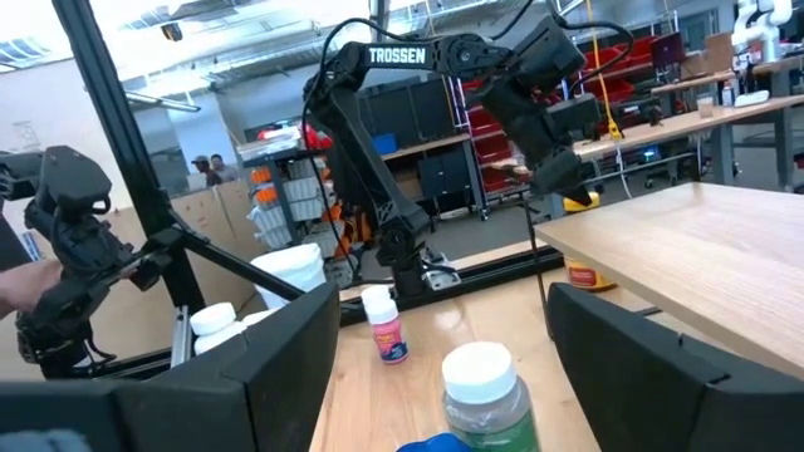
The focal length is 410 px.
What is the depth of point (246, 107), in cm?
455.0
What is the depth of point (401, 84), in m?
4.15
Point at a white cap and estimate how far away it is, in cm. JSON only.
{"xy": [479, 372], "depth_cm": 27.3}
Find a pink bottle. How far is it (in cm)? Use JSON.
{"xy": [378, 301], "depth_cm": 53.8}
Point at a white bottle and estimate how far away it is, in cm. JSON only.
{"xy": [216, 327], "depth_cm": 49.3}
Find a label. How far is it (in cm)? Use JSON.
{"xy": [392, 344], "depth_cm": 52.5}
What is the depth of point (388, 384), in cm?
48.8
